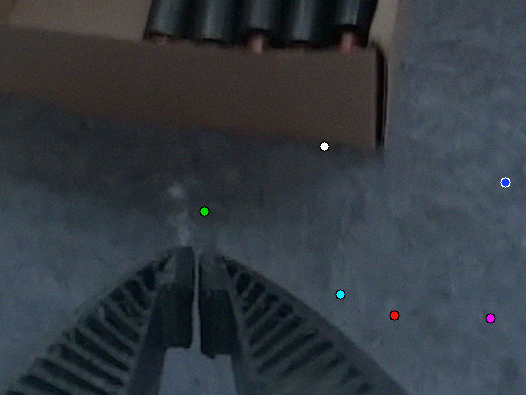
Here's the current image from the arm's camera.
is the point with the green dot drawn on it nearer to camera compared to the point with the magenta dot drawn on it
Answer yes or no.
no

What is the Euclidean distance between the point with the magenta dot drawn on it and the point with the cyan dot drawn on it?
4.9 centimetres

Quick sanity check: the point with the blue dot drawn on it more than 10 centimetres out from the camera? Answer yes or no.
yes

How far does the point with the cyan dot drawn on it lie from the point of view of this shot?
21.4 centimetres

